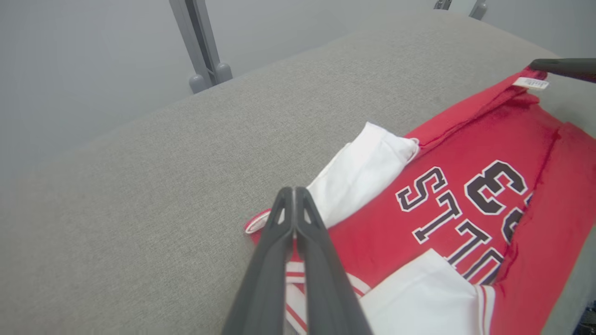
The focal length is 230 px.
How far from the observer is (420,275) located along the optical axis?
174 mm

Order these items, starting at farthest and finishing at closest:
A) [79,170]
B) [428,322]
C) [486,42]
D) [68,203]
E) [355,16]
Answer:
[355,16]
[486,42]
[79,170]
[68,203]
[428,322]

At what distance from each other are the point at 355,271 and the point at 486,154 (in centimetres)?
20.5

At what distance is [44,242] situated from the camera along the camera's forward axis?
20.3cm

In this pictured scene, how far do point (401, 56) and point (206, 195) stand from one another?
0.36 metres

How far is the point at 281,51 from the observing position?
0.66m

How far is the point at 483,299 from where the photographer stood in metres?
0.17

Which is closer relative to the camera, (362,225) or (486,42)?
(362,225)

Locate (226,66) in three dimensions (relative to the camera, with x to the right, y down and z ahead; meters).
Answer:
(-0.188, -0.291, 0.590)

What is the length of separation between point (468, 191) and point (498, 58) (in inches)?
12.54

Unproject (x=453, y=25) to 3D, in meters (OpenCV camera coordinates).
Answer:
(0.317, -0.312, 0.450)

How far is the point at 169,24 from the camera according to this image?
0.45 metres

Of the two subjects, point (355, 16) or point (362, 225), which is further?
point (355, 16)

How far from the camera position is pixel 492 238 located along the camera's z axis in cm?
20.1

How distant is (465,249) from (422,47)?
1.155 ft

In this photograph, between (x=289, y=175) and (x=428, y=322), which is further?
(x=289, y=175)

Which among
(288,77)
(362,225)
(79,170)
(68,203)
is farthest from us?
(288,77)

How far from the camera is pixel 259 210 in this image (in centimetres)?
21.3

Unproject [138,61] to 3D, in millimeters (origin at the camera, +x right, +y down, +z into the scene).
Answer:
(-331, -242, 459)

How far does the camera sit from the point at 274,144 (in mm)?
258

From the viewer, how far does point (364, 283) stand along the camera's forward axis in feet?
0.57

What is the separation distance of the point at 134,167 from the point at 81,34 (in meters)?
0.34

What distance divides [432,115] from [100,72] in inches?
23.33
